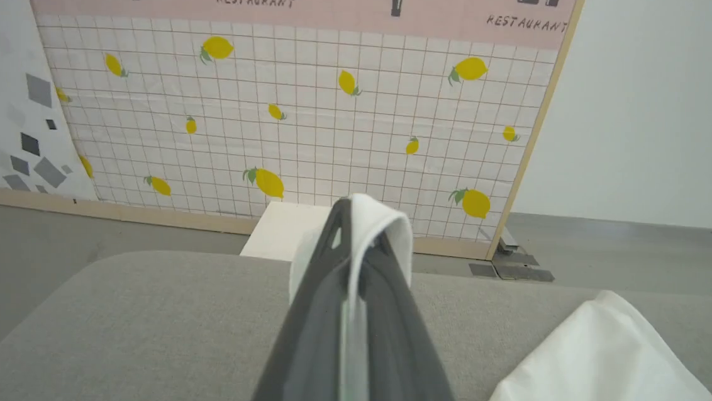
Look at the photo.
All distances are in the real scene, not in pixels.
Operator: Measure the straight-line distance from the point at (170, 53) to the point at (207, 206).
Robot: 0.443 m
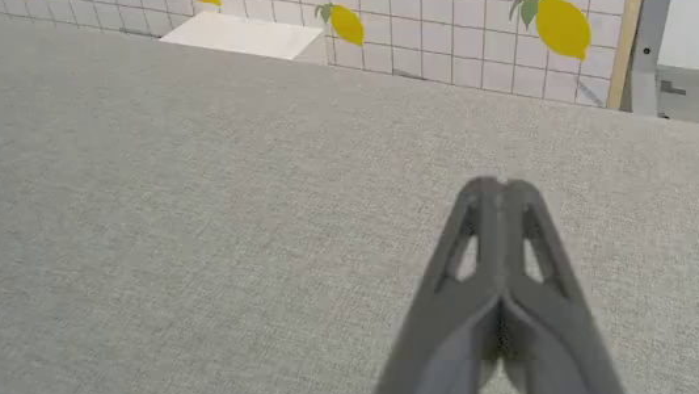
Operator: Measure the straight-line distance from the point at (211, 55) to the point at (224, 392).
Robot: 0.307 m
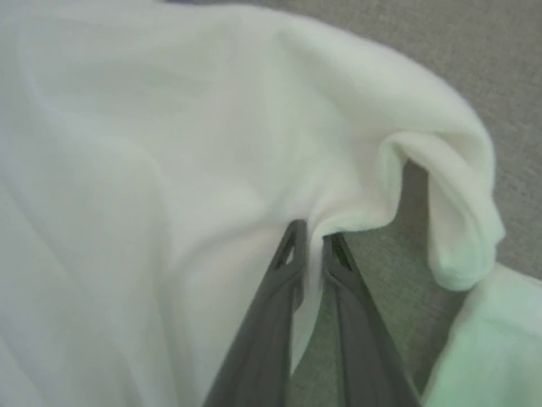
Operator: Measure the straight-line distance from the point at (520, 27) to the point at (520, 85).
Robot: 0.022 m
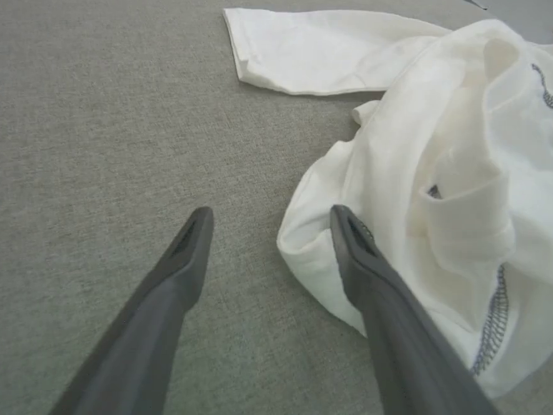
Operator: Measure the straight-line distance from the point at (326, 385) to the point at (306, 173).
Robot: 0.097 m
